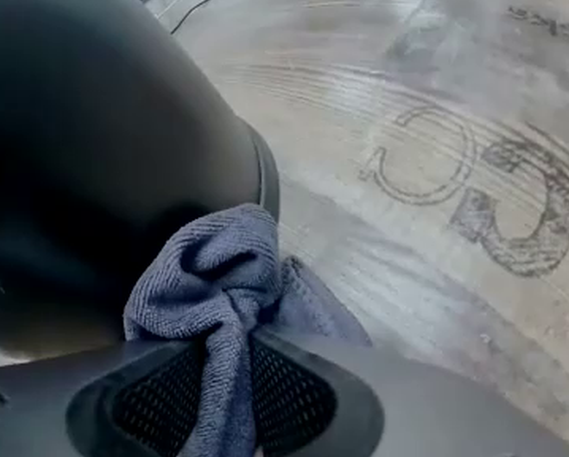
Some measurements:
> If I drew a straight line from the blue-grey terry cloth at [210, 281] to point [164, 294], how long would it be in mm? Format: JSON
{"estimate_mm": 20}
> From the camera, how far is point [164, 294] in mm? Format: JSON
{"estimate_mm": 88}
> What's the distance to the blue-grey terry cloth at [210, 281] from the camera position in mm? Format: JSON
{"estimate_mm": 96}
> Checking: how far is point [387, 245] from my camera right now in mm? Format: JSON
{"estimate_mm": 112}
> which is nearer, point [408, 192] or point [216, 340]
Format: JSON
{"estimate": "point [216, 340]"}
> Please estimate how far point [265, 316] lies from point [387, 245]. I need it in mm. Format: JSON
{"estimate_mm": 64}
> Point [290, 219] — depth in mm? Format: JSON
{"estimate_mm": 137}
